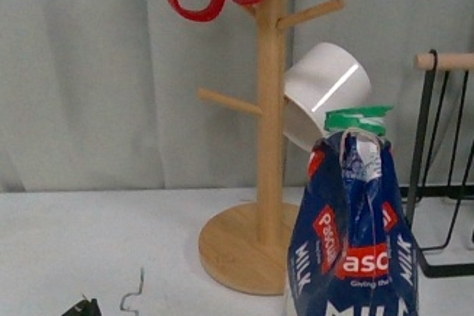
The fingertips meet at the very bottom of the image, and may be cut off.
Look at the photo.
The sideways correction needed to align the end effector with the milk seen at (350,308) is 25 millimeters right.
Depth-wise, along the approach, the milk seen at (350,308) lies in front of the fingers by 130 millimeters.
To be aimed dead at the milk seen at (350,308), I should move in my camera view down.
